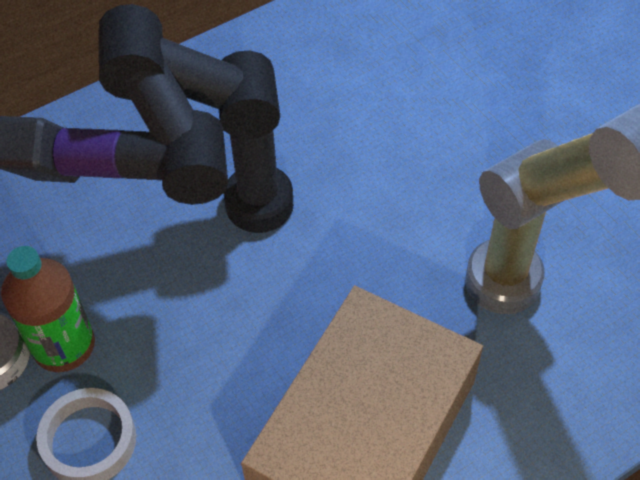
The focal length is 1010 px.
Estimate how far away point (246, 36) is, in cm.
135.9
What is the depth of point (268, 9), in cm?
138.7
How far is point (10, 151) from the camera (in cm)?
95.6
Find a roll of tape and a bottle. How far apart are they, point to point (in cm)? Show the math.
Roll of tape: pixel (72, 406), depth: about 104.4 cm
Bottle: pixel (47, 311), depth: about 98.4 cm
Offset across the image: about 10.3 cm
Depth offset = 104.4 - 98.4 = 6.0 cm
Distance = sqrt(offset across the image^2 + depth offset^2) = sqrt(10.3^2 + 6.0^2) = 11.9 cm
